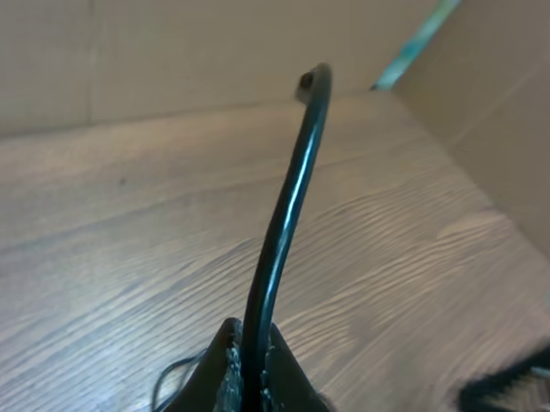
Question: Depth order question: does the spot at (478, 325) come after the spot at (241, 316) going away from the camera? Write 1 for yes and 0 for no.
Answer: 1

Question: Depth order question: does the spot at (528, 65) come after the spot at (20, 192) going away from the camera? Write 1 for yes and 0 for no.
Answer: 1

Question: Please report the distance between the lens and the spot at (127, 16).
Answer: 436 mm.

